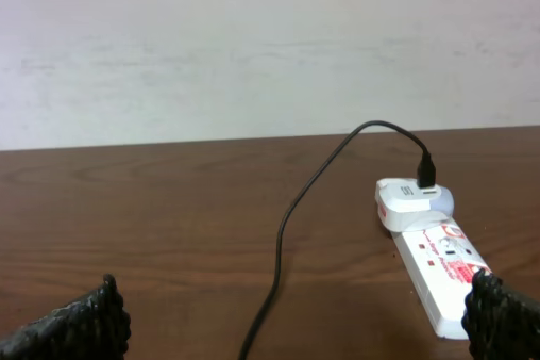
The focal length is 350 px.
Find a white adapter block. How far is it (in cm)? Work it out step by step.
Location: (440, 257)
Edge pixels: (416, 291), (482, 261)
Apparent size = √((482 − 416)² + (291 − 261)²) = 72 px
Physical size ≈ 6.2 cm
Depth = focal length × physical size / apparent size = 350 × 6.2 / 72 = 30.1 cm
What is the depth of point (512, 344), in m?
0.073
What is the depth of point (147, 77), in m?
0.555
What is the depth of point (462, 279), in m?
0.278
